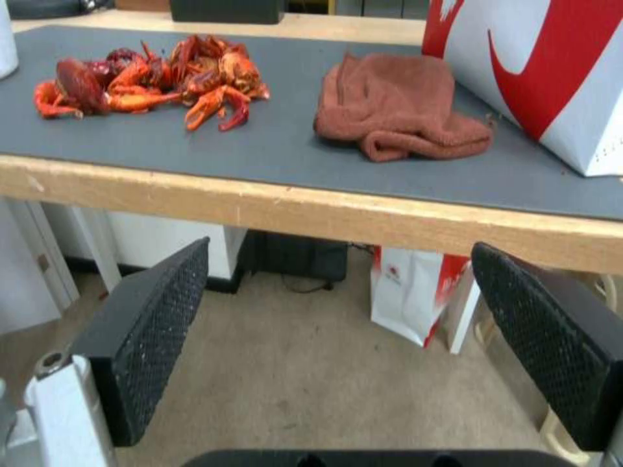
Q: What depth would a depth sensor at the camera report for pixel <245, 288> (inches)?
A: 48.1 inches
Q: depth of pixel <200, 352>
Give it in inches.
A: 41.2 inches
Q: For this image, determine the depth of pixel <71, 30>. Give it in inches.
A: 22.8 inches
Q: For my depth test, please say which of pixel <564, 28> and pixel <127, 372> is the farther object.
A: pixel <564, 28>
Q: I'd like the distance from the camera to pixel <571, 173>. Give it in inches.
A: 9.4 inches
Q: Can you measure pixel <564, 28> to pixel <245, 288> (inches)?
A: 44.0 inches
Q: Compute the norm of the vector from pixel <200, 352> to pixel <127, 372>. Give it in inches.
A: 41.8 inches
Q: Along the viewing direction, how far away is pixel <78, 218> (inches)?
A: 41.9 inches
